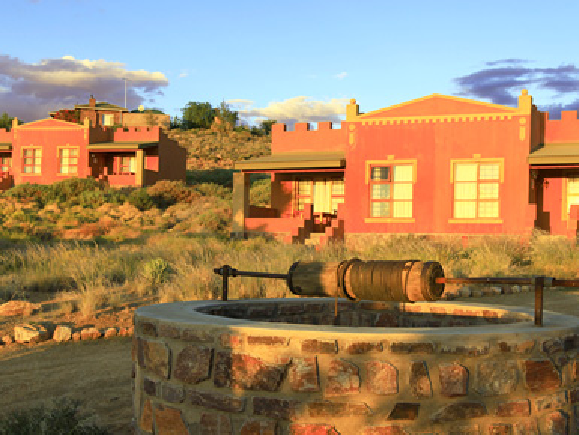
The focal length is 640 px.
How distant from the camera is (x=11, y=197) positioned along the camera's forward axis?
3256 cm

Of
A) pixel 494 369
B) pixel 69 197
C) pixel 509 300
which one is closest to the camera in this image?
pixel 494 369

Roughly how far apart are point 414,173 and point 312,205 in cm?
432

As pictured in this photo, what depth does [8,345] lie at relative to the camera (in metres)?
8.90

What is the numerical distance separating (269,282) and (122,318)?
2694mm

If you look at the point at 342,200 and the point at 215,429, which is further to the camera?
the point at 342,200

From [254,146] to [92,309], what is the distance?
44711 millimetres

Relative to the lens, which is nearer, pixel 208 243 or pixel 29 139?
pixel 208 243

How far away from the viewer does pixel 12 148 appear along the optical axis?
1453 inches

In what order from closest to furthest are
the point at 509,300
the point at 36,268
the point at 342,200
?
the point at 509,300 < the point at 36,268 < the point at 342,200

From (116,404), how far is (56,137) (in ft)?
105

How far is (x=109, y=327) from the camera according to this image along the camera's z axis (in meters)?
9.65

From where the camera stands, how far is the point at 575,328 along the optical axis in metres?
3.78

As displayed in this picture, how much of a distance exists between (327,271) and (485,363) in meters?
1.35

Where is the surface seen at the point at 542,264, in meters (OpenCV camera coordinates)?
(5.46, 1.00, 13.42)

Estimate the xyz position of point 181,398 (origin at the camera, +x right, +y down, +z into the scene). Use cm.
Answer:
(-64, 108, 379)

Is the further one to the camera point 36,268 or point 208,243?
point 208,243

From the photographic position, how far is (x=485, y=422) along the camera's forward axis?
11.1 ft

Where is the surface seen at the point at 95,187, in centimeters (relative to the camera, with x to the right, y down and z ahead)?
(-988, -150, 3349)

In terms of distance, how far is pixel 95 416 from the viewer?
5649 millimetres

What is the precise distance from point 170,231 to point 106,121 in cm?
2622

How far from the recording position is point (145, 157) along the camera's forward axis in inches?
1427

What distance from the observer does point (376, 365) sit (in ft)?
11.1
